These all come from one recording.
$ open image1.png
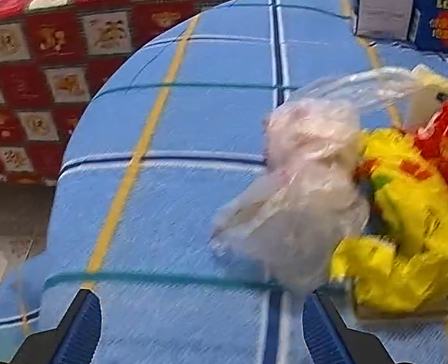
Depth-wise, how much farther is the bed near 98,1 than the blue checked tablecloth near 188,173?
The gap is 34.4 cm.

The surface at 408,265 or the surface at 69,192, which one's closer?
The surface at 408,265 is nearer the lens.

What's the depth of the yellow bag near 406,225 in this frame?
About 14.3 cm from the camera.

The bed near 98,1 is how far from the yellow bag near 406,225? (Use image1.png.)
They're about 57.2 cm apart.

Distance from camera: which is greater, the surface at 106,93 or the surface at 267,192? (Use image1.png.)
I'd go with the surface at 106,93.

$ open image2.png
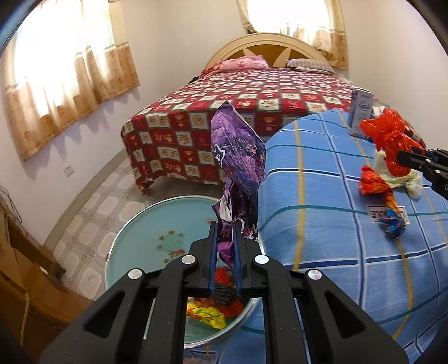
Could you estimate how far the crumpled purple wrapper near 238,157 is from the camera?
It's 14.0 cm away.

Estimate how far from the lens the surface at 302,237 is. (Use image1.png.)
Its depth is about 14.7 cm.

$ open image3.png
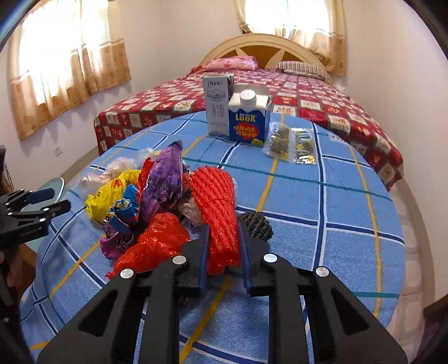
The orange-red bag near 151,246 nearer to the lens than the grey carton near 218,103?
yep

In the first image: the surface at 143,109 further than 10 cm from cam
yep

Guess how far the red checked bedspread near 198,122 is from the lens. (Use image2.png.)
Estimated at 70.9 cm.

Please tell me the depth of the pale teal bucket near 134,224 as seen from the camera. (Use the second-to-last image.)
It's roughly 24.5 cm from the lens.

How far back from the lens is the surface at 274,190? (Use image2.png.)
24.2 cm from the camera.

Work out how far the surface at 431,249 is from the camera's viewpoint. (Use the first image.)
I'd estimate 13.1 cm.

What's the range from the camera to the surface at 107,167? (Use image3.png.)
23.1 cm from the camera.

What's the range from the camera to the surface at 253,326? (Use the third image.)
About 10.1 cm.

